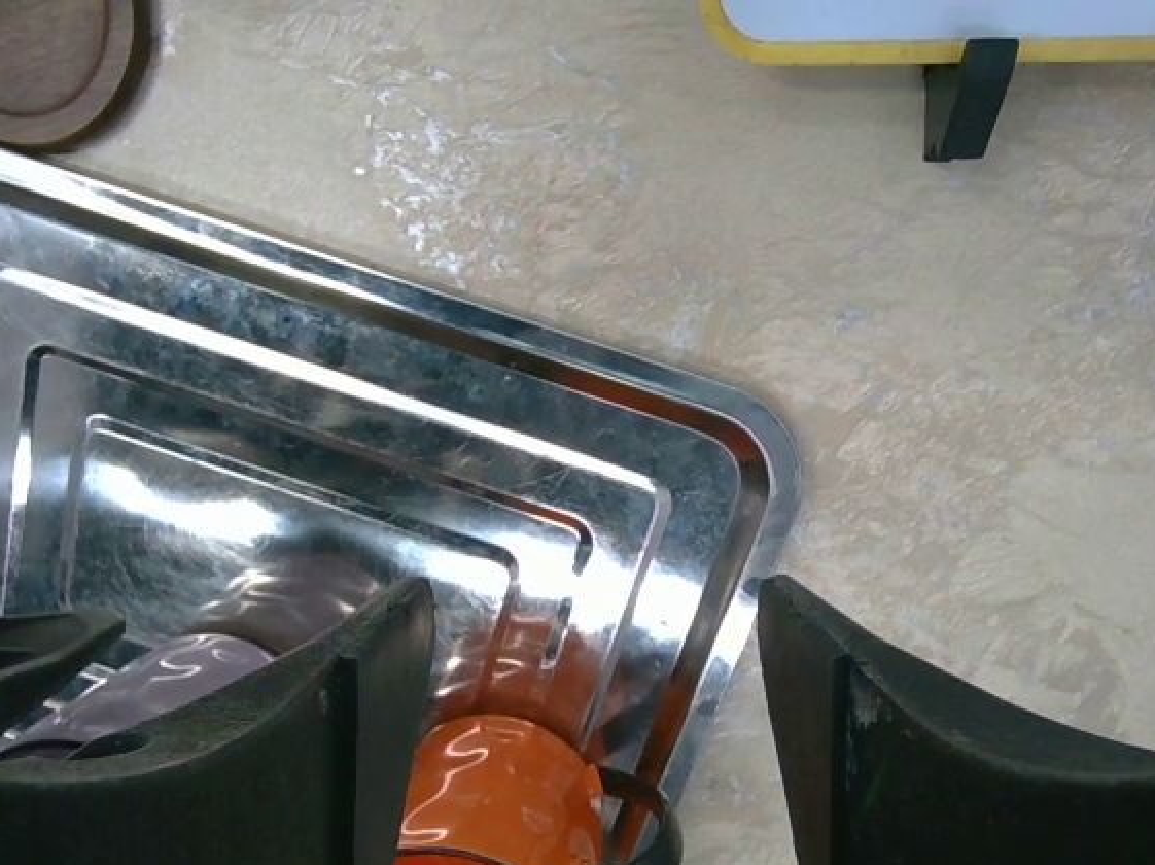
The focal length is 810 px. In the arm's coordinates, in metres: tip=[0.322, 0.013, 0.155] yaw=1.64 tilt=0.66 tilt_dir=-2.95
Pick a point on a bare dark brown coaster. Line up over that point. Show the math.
Bare dark brown coaster: at (31, 73)
Where the gripper would land: (637, 454)
Offset right in the picture: about -0.203 m
Offset up in the picture: about 0.128 m
Picture right, in the arm's axes = (cos(yaw), sin(yaw)) = (cos(1.64), sin(1.64)) = (-0.069, 0.998)
Picture up, in the arm's axes = (-sin(yaw), cos(yaw)) = (-0.998, -0.069)
Move = offset right * picture right + offset up * picture up = -0.203 * (-0.069, 0.998) + 0.128 * (-0.998, -0.069) = (-0.114, -0.211) m
Target = tip + move = (0.322, 0.013) + (-0.114, -0.211) = (0.208, -0.198) m
Distance to move = sqrt((-0.114)^2 + (-0.211)^2) = 0.240 m
Lined up already (within 0.02 m)? 0.240 >= 0.02, so no
